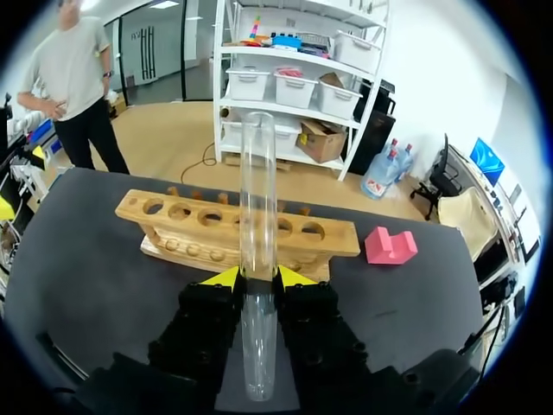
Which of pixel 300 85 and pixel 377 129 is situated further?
pixel 377 129

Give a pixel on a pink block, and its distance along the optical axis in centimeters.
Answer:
(390, 246), 20.5 centimeters

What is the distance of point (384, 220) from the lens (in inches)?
11.49

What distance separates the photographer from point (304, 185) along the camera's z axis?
4.861ft

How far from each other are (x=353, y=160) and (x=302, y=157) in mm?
571

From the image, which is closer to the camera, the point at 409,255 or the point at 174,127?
the point at 409,255

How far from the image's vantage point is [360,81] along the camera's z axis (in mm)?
1262

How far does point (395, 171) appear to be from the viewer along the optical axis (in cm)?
125.9

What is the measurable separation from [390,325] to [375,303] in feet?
0.15

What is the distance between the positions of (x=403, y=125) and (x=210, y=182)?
211.7 cm

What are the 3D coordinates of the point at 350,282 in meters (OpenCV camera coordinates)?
(0.114, 0.108, 0.207)

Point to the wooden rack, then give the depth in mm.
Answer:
(333, 238), 151 mm

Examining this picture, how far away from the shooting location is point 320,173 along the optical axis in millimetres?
1630

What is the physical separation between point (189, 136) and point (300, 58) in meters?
1.50

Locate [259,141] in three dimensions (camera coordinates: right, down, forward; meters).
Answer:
(-0.003, -0.036, 0.105)

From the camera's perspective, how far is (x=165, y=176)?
4.688 feet

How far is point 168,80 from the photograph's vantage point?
2.52 meters

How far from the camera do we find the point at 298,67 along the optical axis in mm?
964

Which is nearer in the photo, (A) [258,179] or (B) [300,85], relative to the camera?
(A) [258,179]

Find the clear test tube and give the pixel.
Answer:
[257,199]
